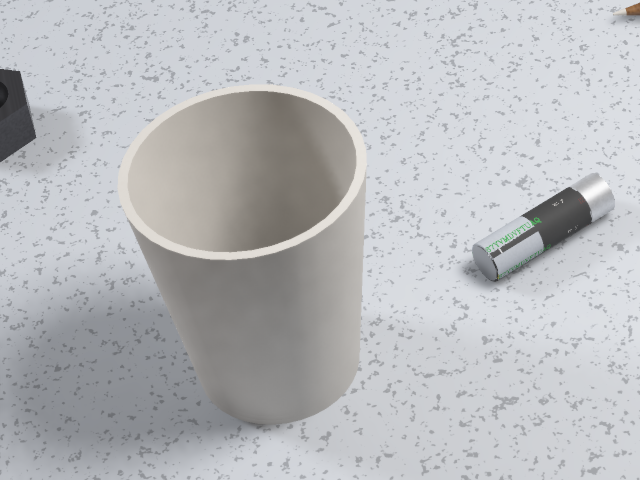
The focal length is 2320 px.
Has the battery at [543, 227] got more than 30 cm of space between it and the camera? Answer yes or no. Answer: Yes.
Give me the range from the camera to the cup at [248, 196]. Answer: Approx. 73.5 cm.
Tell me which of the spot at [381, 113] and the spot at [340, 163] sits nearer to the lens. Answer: The spot at [340, 163].
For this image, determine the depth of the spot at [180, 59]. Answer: Approx. 85.9 cm.
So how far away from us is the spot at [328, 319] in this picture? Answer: Approx. 69.9 cm.
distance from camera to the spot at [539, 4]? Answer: Approx. 85.7 cm.
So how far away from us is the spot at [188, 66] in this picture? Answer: Approx. 85.6 cm.
